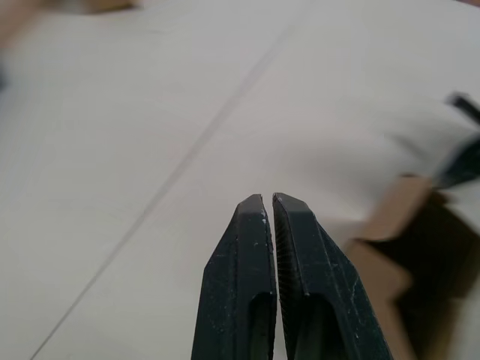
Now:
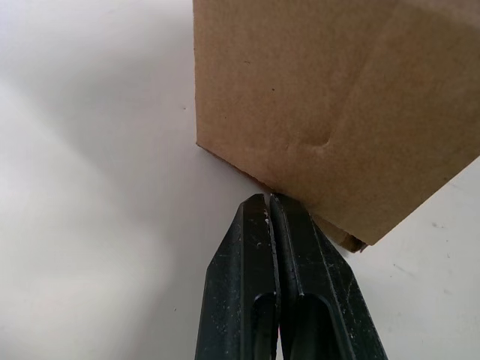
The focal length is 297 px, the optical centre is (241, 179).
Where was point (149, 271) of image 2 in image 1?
out of view
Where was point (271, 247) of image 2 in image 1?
on the gripper
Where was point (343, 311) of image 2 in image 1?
on the gripper
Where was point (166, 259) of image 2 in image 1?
out of view
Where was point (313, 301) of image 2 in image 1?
on the gripper
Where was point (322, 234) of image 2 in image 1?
on the gripper
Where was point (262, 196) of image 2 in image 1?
on the gripper
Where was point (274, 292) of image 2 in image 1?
on the gripper
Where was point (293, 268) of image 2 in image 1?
on the gripper
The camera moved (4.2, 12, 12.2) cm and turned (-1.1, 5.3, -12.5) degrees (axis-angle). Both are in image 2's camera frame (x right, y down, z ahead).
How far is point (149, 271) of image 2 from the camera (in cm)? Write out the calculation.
Same point in image 1: out of view, so can't triangulate
Depth by eye ≈ 8.6 cm
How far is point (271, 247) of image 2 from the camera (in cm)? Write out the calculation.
Same point in image 1: it moves with the camera, so can't triangulate
Depth by eye ≈ 6.6 cm
